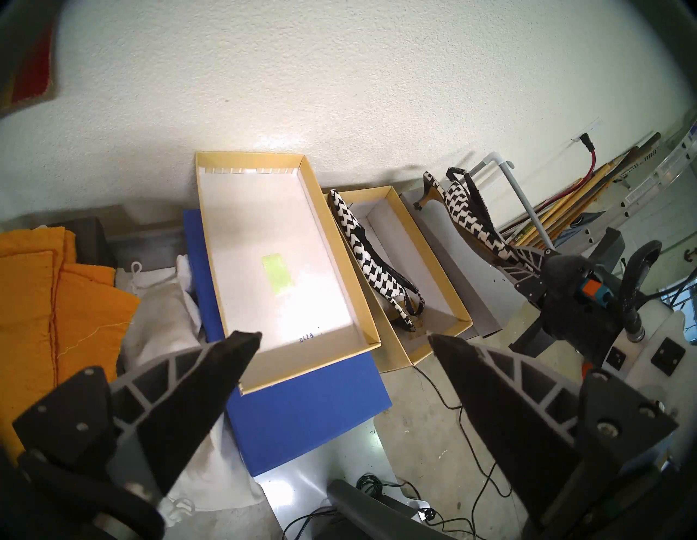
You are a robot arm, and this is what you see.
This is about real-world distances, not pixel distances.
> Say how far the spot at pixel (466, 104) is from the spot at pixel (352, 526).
My estimate is 141.8 cm.
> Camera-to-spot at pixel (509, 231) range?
Roughly 169.3 cm from the viewpoint.
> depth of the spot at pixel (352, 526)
90.1 cm from the camera.
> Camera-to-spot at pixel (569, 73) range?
Looks like 38.0 cm.
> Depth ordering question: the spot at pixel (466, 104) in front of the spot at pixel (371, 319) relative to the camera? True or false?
False
